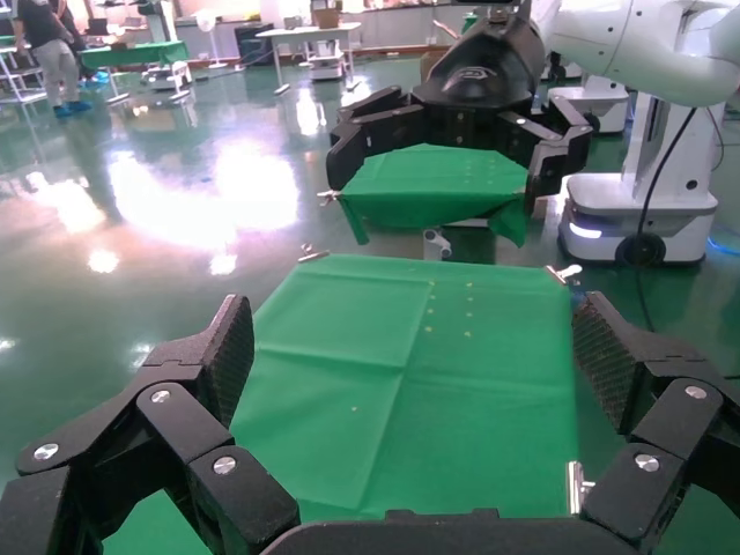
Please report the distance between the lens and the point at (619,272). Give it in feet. 7.3 ft
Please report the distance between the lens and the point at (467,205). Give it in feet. 4.9 ft
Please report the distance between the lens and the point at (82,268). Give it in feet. 8.6 ft
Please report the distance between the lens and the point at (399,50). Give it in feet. 23.1 ft
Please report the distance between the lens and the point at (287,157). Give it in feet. 13.2 ft
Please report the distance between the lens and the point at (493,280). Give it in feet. 3.4 ft
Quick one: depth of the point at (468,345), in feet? 2.9 ft
